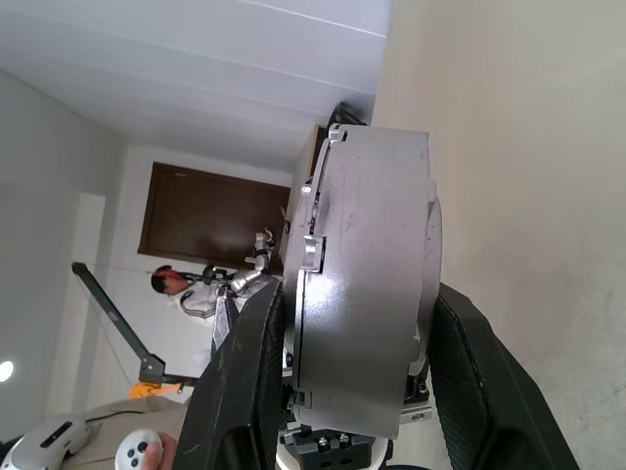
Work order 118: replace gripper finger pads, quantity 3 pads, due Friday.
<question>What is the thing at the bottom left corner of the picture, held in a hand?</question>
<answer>It is a white handheld controller with a round face.</answer>
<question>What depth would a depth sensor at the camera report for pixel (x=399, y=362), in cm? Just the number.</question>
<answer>8.3</answer>
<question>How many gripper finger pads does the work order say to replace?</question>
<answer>The work order says to replace 3 pads.</answer>
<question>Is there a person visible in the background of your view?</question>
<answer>Yes, a person can be seen in the background on the left side.</answer>
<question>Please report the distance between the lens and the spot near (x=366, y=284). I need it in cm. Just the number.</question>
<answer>8.2</answer>
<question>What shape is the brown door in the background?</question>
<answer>The brown door is rectangular.</answer>
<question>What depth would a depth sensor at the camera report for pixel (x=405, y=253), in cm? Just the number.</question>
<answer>8.2</answer>
